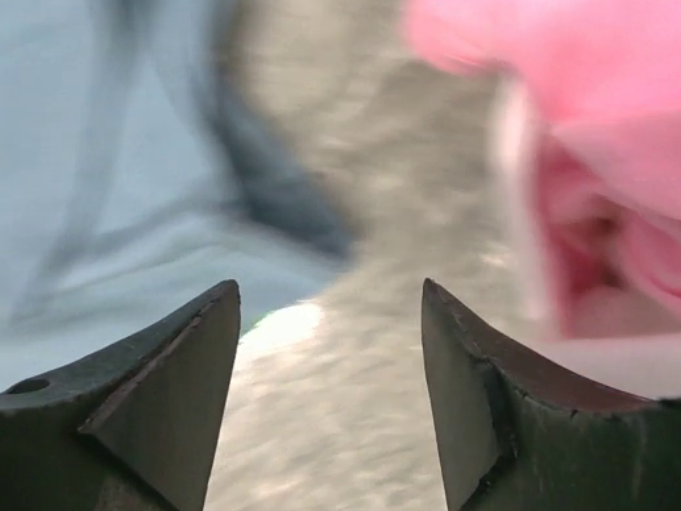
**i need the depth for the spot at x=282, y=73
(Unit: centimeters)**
23.9

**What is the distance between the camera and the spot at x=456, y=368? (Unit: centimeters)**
9.9

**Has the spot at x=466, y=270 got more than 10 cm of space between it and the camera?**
Yes

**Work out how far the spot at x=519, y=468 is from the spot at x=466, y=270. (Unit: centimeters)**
19.9

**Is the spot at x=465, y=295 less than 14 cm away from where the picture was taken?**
No

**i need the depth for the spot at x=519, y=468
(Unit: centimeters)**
6.4

